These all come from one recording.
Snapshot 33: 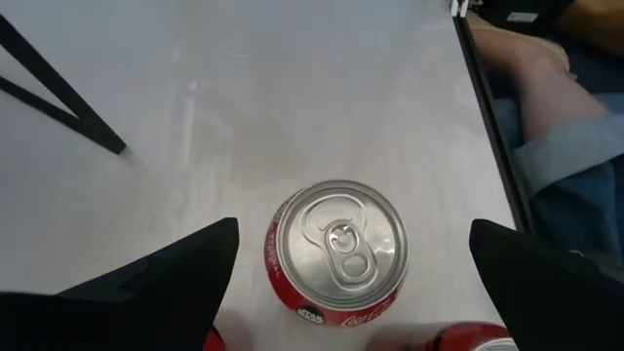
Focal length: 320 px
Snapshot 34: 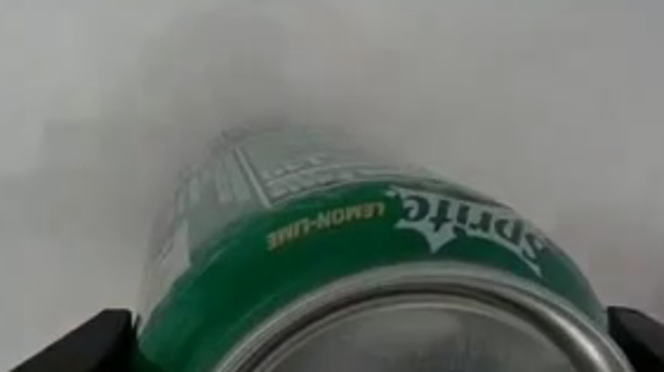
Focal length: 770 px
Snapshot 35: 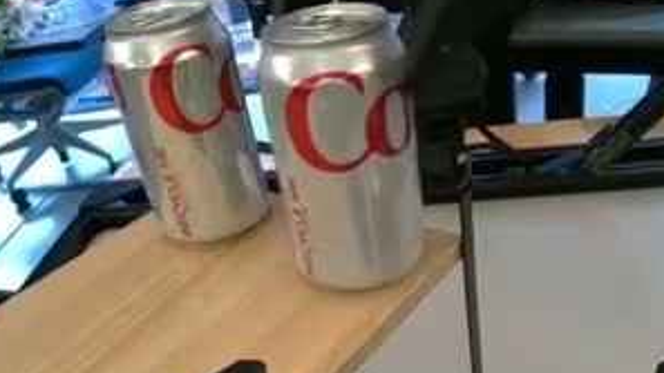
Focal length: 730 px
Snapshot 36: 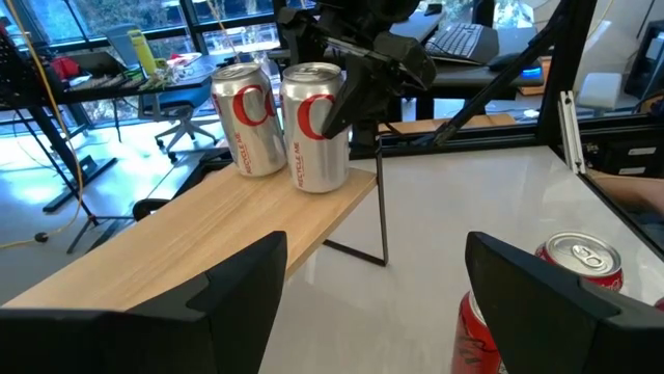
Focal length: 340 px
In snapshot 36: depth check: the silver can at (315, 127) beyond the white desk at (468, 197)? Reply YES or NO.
NO.
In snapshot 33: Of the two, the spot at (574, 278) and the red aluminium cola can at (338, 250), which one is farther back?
red aluminium cola can at (338, 250)
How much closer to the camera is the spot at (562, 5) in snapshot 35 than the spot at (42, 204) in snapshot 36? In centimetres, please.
143.5
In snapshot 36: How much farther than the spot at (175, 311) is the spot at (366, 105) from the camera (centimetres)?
24.3
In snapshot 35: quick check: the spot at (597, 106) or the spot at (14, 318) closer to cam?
spot at (14, 318)
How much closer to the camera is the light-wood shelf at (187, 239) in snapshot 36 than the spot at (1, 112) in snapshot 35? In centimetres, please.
258.7
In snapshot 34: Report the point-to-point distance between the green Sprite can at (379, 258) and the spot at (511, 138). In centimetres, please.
15.6
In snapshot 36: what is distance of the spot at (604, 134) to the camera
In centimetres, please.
65.0
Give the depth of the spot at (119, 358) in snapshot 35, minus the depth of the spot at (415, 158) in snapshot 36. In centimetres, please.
-36.1
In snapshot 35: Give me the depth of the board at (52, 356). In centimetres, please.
34.0
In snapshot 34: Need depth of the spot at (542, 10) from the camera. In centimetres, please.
22.7
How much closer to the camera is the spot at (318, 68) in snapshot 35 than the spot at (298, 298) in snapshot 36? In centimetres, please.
13.4
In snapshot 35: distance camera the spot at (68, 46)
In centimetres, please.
186.0
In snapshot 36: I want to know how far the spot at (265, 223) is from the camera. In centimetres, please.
33.4
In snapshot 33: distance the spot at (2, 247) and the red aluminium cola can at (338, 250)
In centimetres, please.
26.6
